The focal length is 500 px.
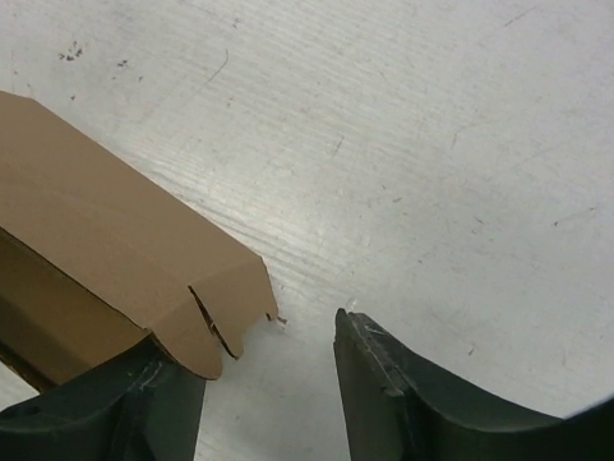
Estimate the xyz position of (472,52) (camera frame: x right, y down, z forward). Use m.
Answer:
(0.078, -0.084, 0.243)

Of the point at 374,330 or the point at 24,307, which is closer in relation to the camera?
the point at 374,330

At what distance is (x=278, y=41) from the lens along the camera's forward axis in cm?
24.1

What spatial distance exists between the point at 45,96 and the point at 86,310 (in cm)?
10.8

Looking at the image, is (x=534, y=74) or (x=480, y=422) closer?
(x=480, y=422)

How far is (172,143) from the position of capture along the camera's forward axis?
0.748 ft

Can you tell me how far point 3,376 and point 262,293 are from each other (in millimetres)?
117

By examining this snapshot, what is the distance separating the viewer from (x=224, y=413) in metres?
0.204

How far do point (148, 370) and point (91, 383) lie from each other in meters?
0.011

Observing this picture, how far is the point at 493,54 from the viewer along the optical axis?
24.3 cm

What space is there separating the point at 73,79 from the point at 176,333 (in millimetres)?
172

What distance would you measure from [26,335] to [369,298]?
0.460ft

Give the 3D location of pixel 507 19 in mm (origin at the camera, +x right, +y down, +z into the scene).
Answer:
(96, -101, 248)

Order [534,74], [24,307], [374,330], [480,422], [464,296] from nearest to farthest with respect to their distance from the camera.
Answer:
[480,422] → [374,330] → [24,307] → [464,296] → [534,74]

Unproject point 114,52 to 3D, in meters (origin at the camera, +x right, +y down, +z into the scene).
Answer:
(-0.092, -0.085, 0.236)

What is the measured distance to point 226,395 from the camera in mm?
206

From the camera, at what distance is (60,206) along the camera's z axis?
11.6 centimetres

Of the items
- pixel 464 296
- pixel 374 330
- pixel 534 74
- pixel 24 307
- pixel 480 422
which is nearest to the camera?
pixel 480 422

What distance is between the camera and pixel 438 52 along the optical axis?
0.796 feet

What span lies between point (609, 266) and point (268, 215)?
0.150 meters

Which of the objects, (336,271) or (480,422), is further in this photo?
(336,271)

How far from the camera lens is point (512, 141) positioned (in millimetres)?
235

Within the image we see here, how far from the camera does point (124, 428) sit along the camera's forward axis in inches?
2.74
